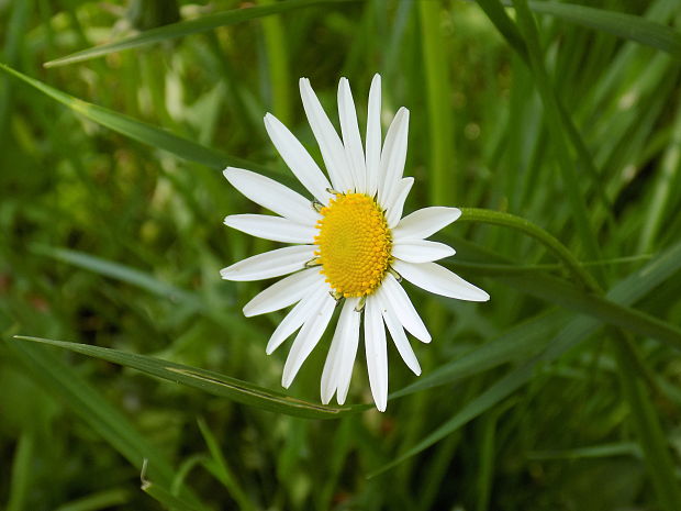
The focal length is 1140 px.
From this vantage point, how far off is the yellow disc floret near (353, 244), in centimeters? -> 16.4
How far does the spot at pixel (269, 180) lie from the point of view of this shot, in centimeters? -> 17.3
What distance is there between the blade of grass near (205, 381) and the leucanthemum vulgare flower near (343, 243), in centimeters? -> 2.9
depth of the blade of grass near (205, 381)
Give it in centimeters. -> 15.4
